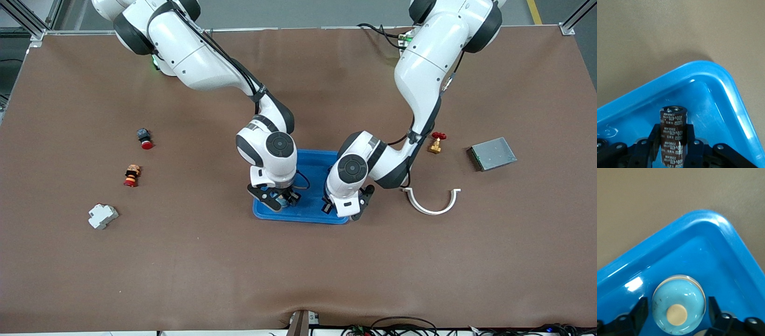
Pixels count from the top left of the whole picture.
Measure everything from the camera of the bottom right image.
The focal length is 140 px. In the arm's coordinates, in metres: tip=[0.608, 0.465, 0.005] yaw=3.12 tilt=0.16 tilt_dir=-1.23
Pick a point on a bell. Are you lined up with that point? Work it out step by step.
Bell: pixel (678, 304)
Spot straight below the gripper: (677, 301)
Gap right in the image ≈ 0.004 m
Gap up in the image ≈ 0.008 m (measured in the arm's xy plane; from this camera angle, the point appears below the landing spot)
Image right, in the arm's axes = (cos(yaw), sin(yaw)) = (cos(3.12), sin(3.12)) = (-1.000, 0.022)
Image up, in the arm's axes = (-sin(yaw), cos(yaw)) = (-0.022, -1.000)
Move = gap right · image right + gap up · image up = 0.004 · (-1.000, 0.022) + 0.008 · (-0.022, -1.000) = (-0.004, -0.008) m
Target = tip + move = (0.608, 0.465) + (-0.004, -0.008) = (0.604, 0.457) m
Distance to move = √((-0.004)² + (-0.008)²) = 0.009 m
Lined up (within 0.02 m)? 0.009 < 0.02, so yes
